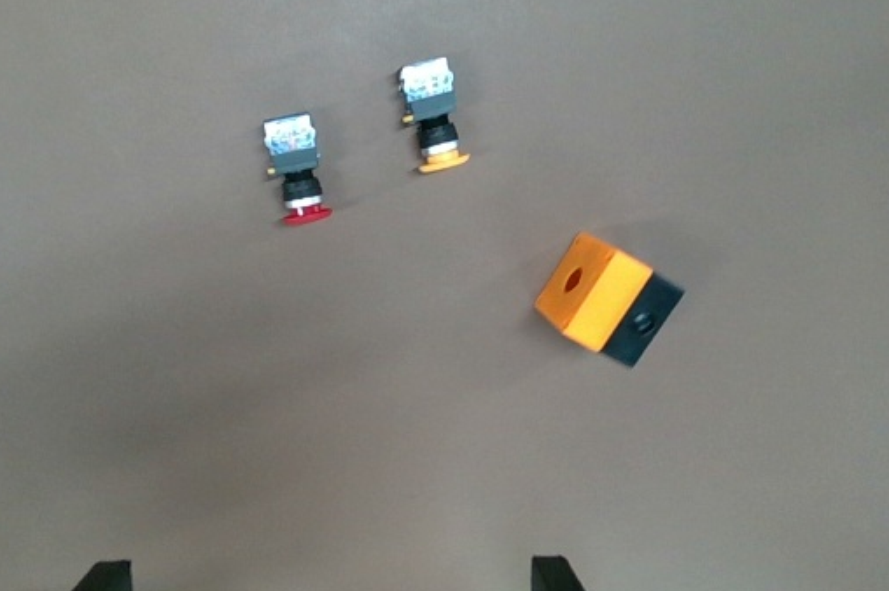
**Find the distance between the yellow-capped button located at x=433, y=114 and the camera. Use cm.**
Approximately 48.9 centimeters.

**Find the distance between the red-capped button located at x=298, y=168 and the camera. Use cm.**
Approximately 49.1 centimeters.

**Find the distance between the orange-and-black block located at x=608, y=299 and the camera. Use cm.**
Approximately 49.3 centimeters.

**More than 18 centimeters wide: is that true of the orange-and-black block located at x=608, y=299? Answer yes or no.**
No

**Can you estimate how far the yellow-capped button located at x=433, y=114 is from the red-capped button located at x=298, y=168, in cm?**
The distance is about 10.5 centimeters.

